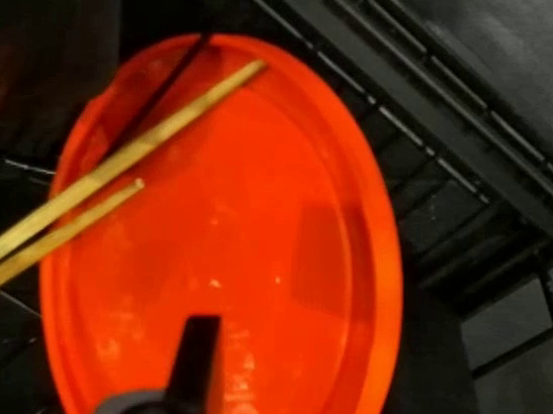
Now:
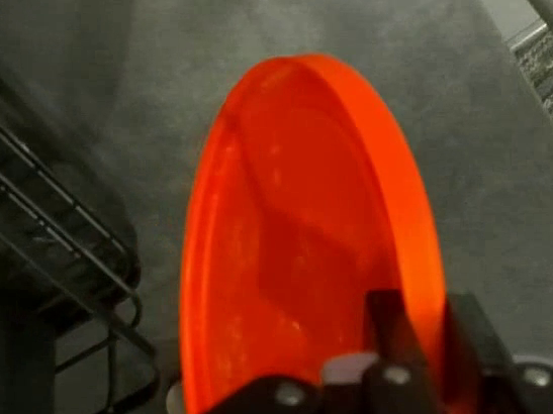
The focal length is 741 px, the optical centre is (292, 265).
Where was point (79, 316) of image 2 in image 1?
[488, 292]
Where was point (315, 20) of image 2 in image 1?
out of view
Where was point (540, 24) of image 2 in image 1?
out of view
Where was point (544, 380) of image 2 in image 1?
on the gripper
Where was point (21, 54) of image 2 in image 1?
out of view
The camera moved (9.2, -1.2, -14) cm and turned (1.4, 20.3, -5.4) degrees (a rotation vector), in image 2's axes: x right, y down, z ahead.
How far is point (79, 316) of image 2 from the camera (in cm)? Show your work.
Match in image 1: (488, 292)
Lens distortion: small
Without the rotation = (488, 292) rotated by (-1.4, -20.3, 5.4) degrees = (217, 315)
Disparity in x = 217 - 79 = 138 px
Pixels from centre = 217 - 292 = -75 px
Depth = (focal length * move right - pixels from centre * move ahead) / disparity = (741 * 9.2 - (-75) * (-14)) / 138 = (6817.2 - 1050) / 138 = 5767.2 / 138 = 41.8 cm
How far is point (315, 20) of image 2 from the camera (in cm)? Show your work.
Match in image 1: out of view, so can't triangulate
Depth by eye: about 37.5 cm
